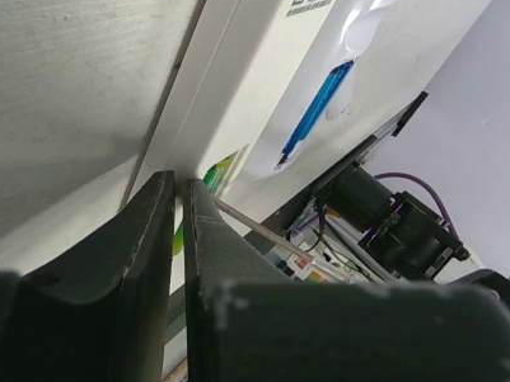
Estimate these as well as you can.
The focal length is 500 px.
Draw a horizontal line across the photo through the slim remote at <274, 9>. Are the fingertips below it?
Yes.

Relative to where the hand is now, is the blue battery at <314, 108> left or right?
Right.

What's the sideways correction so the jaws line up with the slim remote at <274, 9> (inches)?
From here, 0.9 inches right.

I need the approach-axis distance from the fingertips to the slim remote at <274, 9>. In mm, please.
Something like 10 millimetres.

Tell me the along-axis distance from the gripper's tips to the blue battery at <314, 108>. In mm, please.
The blue battery at <314, 108> is 54 millimetres ahead.

